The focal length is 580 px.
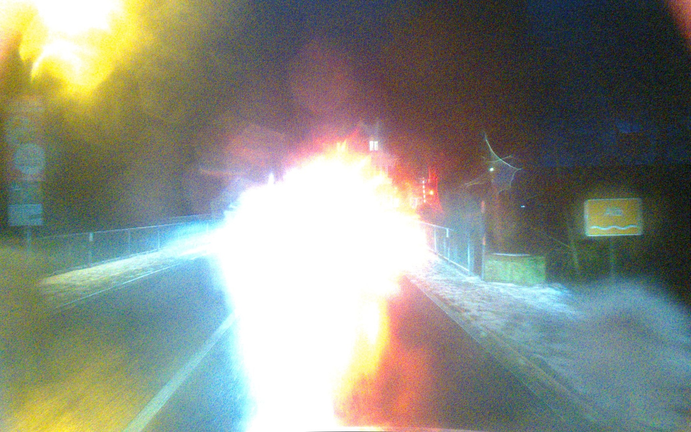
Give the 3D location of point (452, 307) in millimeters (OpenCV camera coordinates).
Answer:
(1587, 1432, 9139)

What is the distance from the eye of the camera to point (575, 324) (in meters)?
7.51

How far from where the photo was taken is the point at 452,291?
1078 centimetres

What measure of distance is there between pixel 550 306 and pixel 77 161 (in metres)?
20.2

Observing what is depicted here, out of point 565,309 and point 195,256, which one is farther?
point 195,256

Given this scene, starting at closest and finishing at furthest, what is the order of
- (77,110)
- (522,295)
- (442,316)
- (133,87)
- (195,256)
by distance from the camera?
(442,316)
(522,295)
(195,256)
(77,110)
(133,87)

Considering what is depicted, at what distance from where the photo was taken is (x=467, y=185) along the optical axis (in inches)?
1257

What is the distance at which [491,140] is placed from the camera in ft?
106

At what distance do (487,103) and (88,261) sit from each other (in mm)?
23247

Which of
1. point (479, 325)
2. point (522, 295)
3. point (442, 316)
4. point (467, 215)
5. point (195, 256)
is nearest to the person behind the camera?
point (479, 325)

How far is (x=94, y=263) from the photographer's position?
1593cm

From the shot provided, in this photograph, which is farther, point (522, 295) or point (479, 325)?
point (522, 295)

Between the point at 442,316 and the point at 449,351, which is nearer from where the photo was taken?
the point at 449,351

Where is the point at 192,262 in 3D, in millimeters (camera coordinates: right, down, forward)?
(-4975, 1490, 18228)

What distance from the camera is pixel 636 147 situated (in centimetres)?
2133

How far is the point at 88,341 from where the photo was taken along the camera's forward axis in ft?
23.2

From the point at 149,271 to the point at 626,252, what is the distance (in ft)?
55.9

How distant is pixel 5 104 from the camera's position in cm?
1211

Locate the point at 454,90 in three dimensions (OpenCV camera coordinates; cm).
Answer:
(617, -699, 3493)

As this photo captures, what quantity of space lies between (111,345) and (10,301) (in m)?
4.85

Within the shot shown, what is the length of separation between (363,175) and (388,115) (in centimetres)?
3764

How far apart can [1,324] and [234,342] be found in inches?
155

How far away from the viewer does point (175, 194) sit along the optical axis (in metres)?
49.1
